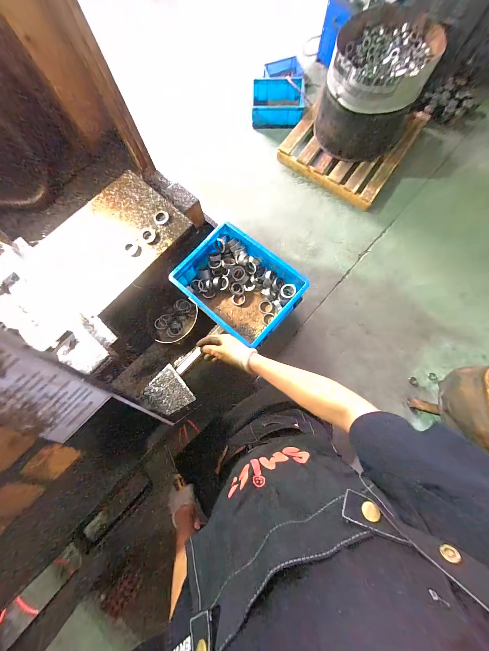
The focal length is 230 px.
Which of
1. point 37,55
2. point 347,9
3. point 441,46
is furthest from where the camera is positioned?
point 347,9

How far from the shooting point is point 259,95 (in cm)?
172.4

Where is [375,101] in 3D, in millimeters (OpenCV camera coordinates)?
(738, -1260, 1281)

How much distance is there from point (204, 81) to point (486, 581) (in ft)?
8.935

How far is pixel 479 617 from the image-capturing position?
22.6cm

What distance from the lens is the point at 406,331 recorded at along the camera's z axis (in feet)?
4.699

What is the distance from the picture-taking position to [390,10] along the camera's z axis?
1254 millimetres

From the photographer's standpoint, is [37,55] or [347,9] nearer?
[37,55]

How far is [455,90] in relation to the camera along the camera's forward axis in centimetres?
156.4

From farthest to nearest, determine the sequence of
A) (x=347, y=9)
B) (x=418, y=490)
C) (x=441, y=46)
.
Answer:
(x=347, y=9), (x=441, y=46), (x=418, y=490)

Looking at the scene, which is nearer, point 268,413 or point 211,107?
point 268,413

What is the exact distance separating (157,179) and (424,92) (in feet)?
6.914

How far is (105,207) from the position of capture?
73.7 cm

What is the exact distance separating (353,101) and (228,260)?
135.2 centimetres

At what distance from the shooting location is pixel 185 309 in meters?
0.857

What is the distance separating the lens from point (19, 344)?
0.267m

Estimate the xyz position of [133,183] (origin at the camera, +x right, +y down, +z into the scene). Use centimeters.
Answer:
(-36.3, -46.6, 74.8)

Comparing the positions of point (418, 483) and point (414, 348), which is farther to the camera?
point (414, 348)

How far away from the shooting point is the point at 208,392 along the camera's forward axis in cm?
67.7

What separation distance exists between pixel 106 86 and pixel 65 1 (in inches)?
5.84

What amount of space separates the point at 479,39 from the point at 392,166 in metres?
0.948

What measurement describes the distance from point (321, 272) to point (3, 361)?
64.91 inches

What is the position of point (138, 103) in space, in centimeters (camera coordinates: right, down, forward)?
(-71.7, -151.1, 154.7)
